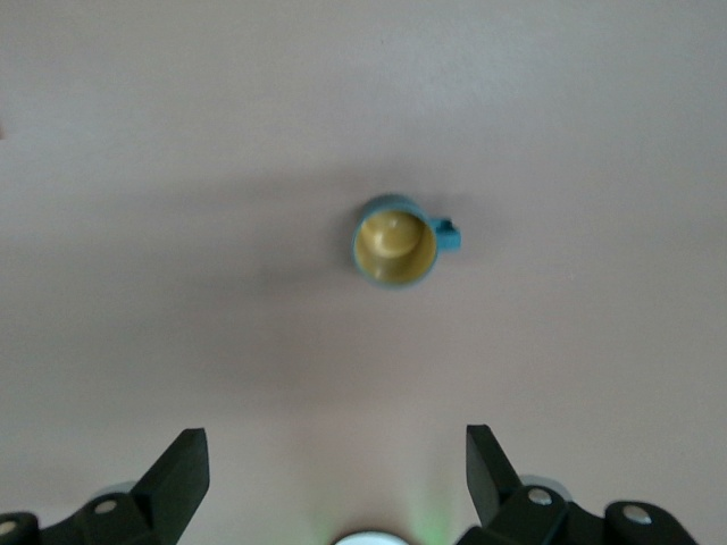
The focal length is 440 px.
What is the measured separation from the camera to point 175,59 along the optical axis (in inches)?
18.03

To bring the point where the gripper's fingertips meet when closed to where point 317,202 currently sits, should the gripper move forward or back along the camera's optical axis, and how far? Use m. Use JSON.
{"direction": "forward", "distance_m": 0.338}

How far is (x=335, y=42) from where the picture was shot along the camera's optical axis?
0.447m

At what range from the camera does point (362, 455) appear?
61.6cm

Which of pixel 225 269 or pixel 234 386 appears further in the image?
pixel 234 386

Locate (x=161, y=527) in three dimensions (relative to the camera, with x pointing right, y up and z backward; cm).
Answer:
(-5.6, -7.0, -12.0)

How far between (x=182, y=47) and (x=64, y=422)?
533mm

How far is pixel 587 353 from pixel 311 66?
47.1cm

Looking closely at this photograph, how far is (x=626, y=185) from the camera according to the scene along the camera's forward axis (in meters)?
0.481

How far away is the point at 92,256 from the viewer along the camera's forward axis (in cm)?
53.4

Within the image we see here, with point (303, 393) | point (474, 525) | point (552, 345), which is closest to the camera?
point (552, 345)

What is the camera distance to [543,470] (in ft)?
2.007

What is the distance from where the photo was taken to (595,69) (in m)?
0.445

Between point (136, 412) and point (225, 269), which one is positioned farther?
point (136, 412)

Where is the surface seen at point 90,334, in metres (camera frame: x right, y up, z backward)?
(-0.360, -0.078, -0.569)

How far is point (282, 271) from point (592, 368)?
1.341ft

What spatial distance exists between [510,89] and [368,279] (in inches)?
10.19

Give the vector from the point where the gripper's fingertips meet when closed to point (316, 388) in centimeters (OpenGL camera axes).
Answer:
(-5.5, -9.2, -41.8)

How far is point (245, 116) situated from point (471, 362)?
39.8 cm

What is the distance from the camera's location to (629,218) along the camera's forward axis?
19.40 inches

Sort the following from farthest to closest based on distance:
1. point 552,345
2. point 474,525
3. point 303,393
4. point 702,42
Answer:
point 474,525 > point 303,393 > point 552,345 > point 702,42

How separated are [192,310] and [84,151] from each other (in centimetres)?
21.8

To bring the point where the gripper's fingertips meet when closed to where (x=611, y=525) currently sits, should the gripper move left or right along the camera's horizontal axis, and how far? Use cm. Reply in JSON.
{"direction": "right", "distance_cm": 6.4}

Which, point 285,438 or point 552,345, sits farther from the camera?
point 285,438

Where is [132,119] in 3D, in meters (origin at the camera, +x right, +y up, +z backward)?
(-0.257, 0.170, -0.479)

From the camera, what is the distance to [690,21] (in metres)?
0.428

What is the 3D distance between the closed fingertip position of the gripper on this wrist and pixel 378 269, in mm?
345
